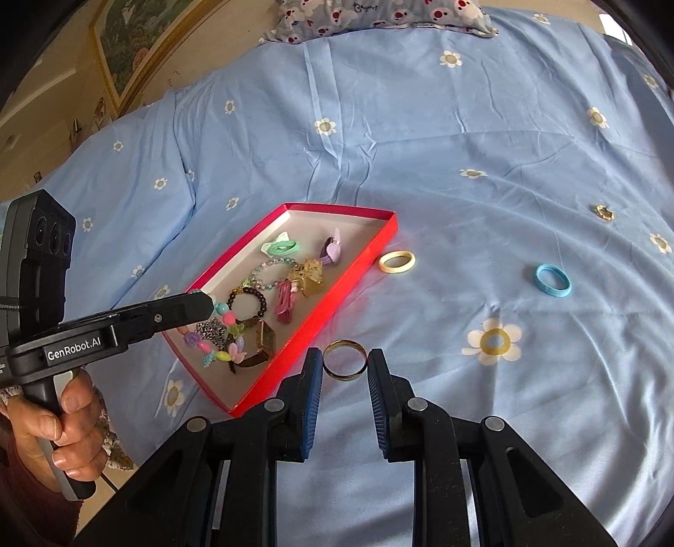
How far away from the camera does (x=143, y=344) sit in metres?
0.356

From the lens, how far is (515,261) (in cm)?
21.7

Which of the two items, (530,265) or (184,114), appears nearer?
(530,265)

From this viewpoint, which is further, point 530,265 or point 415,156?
point 415,156

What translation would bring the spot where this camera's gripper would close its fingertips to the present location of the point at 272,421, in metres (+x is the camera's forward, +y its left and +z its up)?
(-0.057, 0.023, -0.005)

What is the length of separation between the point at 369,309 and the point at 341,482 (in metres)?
0.153

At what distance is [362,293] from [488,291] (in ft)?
0.406

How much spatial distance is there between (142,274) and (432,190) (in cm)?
76.0

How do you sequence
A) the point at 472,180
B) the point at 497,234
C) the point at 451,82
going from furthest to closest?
the point at 451,82 > the point at 472,180 > the point at 497,234

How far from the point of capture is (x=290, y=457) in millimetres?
66

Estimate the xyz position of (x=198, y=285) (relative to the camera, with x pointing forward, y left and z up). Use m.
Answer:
(0.332, 0.207, 0.005)

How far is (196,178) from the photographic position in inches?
28.26

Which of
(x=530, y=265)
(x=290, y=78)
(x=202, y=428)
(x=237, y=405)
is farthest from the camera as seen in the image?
(x=290, y=78)

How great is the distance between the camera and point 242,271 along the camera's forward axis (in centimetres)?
35.8

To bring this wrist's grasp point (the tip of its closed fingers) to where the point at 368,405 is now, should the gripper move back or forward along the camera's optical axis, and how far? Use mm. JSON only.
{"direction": "forward", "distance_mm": 39}

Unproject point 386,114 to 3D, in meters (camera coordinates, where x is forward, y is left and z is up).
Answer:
(0.445, -0.090, 0.363)

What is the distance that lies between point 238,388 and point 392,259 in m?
0.209

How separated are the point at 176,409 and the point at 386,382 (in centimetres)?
25.3

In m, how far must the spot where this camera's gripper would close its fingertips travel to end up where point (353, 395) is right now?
0.064

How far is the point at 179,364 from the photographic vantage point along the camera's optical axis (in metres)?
0.267

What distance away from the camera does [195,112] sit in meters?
0.599

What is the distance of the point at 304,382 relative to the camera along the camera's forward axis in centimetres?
9.4

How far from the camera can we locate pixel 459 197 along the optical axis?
30.9 centimetres

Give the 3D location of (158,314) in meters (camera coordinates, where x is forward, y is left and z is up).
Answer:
(0.127, 0.111, -0.016)

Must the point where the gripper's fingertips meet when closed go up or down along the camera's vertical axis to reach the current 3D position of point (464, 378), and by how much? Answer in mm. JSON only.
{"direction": "down", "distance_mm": 27}

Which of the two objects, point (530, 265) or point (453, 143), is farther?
point (453, 143)

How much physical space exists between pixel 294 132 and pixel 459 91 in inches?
14.87
